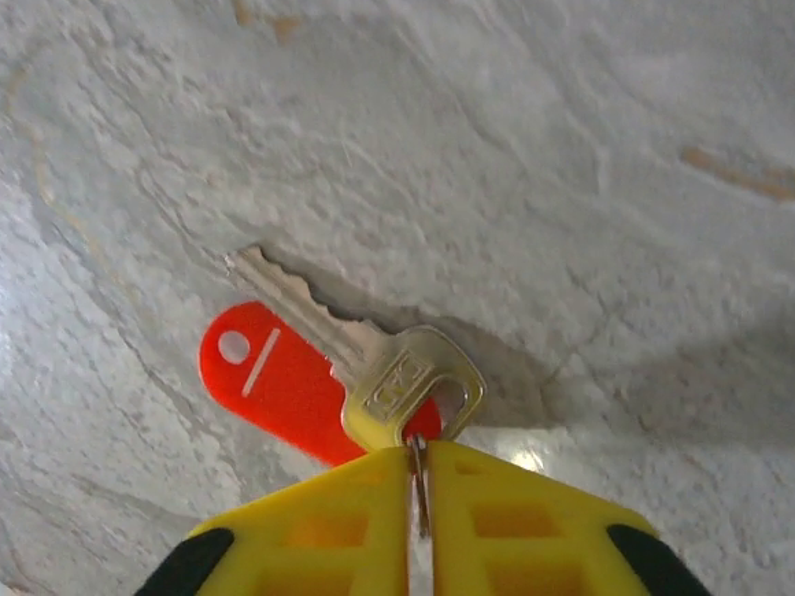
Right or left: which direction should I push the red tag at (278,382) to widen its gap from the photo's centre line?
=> left
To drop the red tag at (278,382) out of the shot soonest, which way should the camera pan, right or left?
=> right
